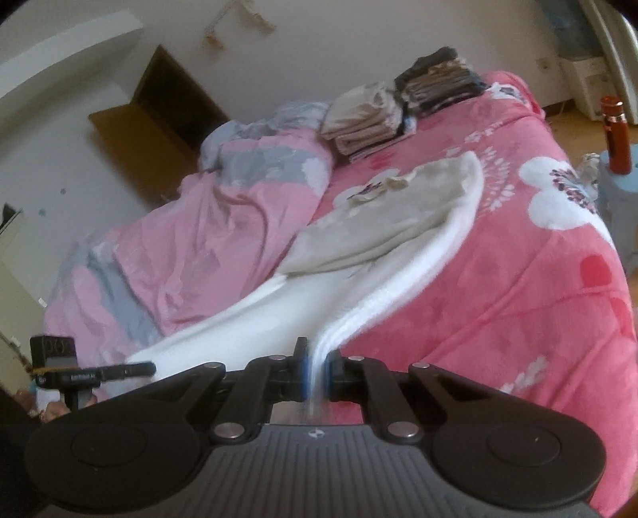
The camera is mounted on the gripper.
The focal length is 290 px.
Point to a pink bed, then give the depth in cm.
(538,279), 26 cm

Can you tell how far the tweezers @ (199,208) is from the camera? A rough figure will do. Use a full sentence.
I'd need a view that shows the tweezers, and this one doesn't.

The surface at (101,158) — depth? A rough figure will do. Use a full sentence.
The surface at (101,158) lies at roughly 201 cm from the camera.

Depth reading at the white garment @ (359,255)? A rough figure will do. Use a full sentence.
The white garment @ (359,255) has a depth from the camera of 51 cm.

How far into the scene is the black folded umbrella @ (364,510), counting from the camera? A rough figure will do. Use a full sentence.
No black folded umbrella in view, so I can't say.

